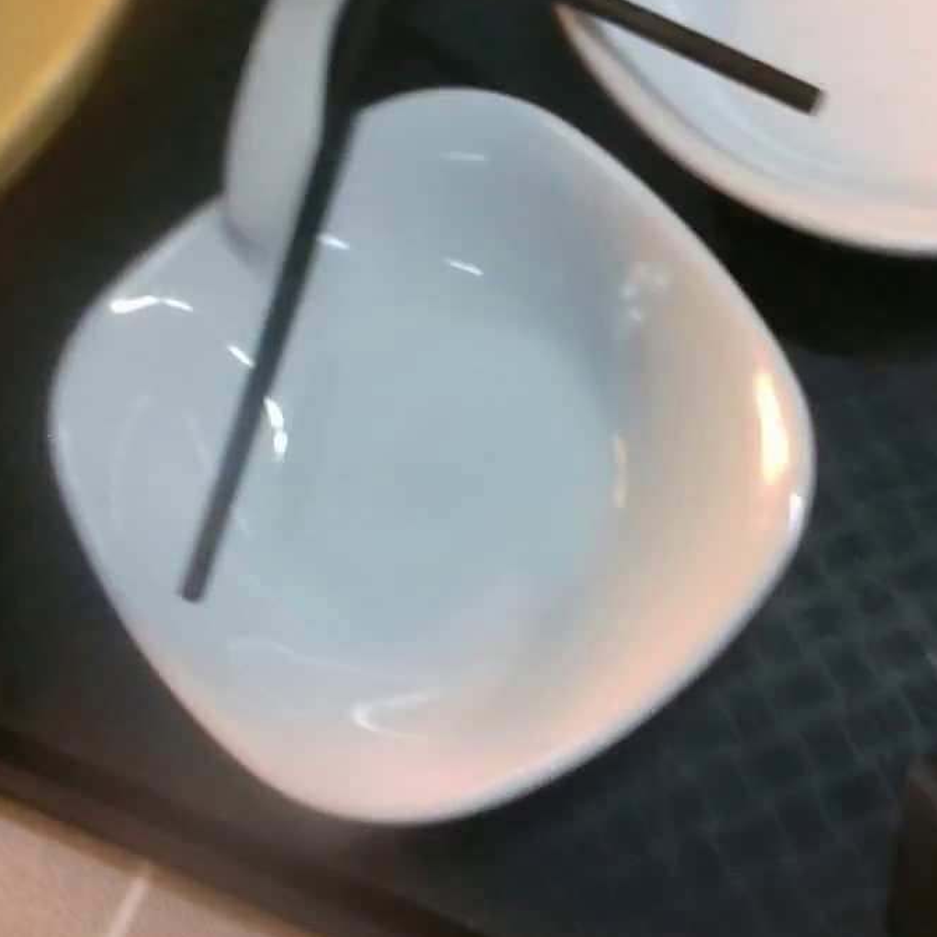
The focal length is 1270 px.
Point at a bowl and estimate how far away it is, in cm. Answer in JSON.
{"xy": [515, 529], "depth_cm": 25.7}
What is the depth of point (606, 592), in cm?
25.3
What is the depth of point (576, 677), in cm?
24.0
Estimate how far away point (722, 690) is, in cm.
25.1
